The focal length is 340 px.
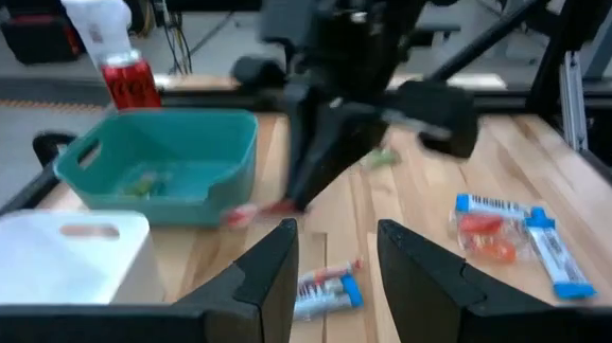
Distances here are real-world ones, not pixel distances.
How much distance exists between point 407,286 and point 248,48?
370.6 centimetres

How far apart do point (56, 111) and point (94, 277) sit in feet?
9.219

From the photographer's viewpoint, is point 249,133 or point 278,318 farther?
point 249,133

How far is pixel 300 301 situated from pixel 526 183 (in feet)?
1.097

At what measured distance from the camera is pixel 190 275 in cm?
33.7

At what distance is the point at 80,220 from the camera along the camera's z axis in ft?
0.972

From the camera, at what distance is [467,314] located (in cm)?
5.7

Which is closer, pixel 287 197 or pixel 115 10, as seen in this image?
pixel 287 197

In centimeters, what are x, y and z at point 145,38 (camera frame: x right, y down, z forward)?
(-169.4, -140.8, 362.5)

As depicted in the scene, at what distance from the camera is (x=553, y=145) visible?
50.6 centimetres

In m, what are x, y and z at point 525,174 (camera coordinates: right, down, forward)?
(0.293, 0.004, 0.454)

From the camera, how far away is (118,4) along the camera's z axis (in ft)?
9.838

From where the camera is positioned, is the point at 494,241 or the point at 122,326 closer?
the point at 122,326

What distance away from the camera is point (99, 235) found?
0.305m

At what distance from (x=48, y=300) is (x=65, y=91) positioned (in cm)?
316.5

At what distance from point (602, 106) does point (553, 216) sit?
1.038 ft

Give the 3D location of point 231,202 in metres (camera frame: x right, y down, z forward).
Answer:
(-0.079, 0.034, 0.368)

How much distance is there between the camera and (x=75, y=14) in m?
2.934

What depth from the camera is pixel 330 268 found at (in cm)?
33.0

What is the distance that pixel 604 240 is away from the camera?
0.358m

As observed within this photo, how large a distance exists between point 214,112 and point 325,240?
0.712 feet

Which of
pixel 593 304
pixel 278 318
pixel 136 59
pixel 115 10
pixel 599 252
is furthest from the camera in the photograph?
pixel 115 10

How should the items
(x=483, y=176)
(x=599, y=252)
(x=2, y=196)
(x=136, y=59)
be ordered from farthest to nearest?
1. (x=2, y=196)
2. (x=136, y=59)
3. (x=483, y=176)
4. (x=599, y=252)
